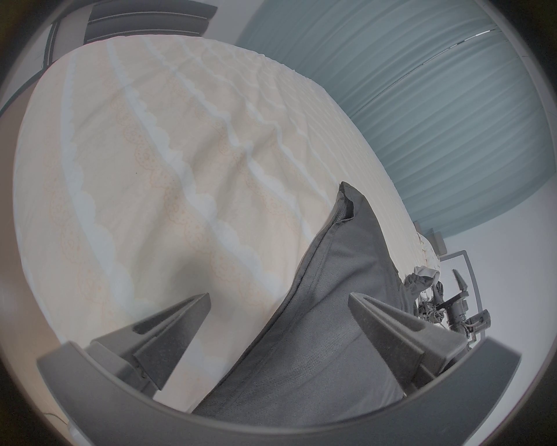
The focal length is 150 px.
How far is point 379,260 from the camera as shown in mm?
262

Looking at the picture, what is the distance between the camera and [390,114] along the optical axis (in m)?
0.94

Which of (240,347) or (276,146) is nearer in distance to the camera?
(240,347)

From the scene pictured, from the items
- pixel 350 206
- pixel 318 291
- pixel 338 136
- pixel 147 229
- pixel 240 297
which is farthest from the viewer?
pixel 338 136

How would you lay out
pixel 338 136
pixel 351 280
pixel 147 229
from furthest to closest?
pixel 338 136, pixel 351 280, pixel 147 229

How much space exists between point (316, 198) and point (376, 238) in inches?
7.08

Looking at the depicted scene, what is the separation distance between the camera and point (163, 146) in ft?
0.33

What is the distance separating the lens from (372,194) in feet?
1.35

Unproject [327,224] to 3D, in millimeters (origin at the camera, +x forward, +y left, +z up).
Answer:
(195, -67, -2)

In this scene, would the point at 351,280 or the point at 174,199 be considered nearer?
the point at 174,199

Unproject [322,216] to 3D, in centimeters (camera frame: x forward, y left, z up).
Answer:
(19.9, -6.1, 1.0)

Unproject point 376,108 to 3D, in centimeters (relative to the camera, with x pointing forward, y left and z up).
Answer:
(97.3, -87.6, 101.9)

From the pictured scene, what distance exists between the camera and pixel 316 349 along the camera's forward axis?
0.12 meters

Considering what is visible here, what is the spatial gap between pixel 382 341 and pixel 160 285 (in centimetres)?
12.6

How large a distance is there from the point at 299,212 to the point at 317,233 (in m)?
0.04

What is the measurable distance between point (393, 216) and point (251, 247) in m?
0.66

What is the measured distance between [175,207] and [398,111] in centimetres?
167.4

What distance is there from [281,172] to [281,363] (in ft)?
0.64

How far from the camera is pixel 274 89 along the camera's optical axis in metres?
0.28

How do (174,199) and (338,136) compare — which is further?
(338,136)

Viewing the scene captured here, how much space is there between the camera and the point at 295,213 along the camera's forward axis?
0.543ft

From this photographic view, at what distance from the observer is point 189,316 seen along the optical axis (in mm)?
65

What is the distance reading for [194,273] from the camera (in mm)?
89
